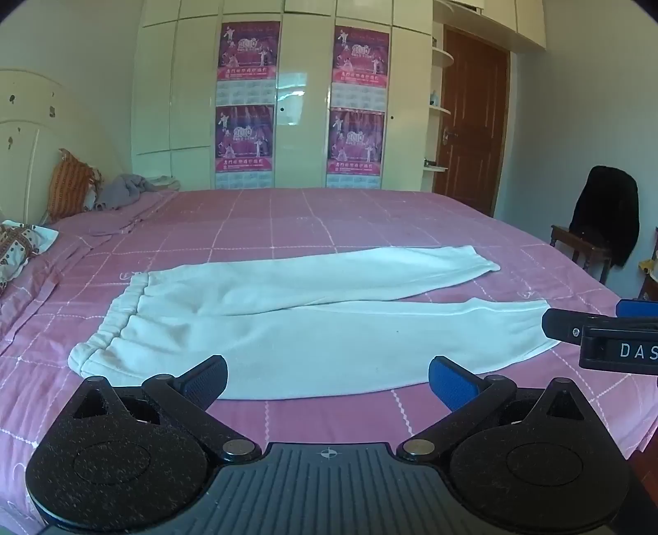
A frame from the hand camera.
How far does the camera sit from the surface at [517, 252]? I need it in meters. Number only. 0.834
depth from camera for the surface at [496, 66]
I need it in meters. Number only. 2.151
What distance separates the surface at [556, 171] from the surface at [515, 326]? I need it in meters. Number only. 2.563
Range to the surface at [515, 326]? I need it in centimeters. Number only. 48.5
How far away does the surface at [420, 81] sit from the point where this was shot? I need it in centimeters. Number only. 180.2
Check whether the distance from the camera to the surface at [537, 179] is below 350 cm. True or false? true
